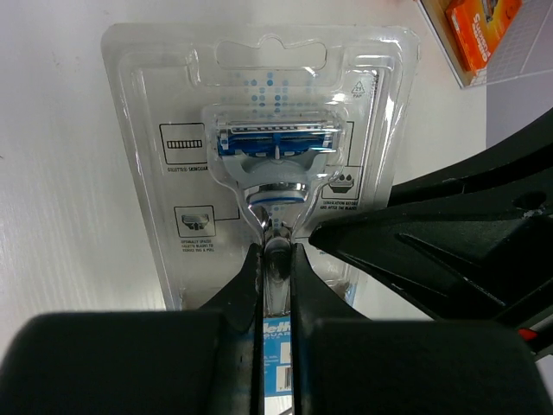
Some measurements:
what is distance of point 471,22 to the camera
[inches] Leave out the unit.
18.2
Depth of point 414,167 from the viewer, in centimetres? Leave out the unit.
47.1
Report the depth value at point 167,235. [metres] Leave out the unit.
0.145
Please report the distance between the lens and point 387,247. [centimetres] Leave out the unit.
14.2
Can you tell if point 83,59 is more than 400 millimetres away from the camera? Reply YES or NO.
NO
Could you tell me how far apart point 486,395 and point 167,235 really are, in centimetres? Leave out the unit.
13.4
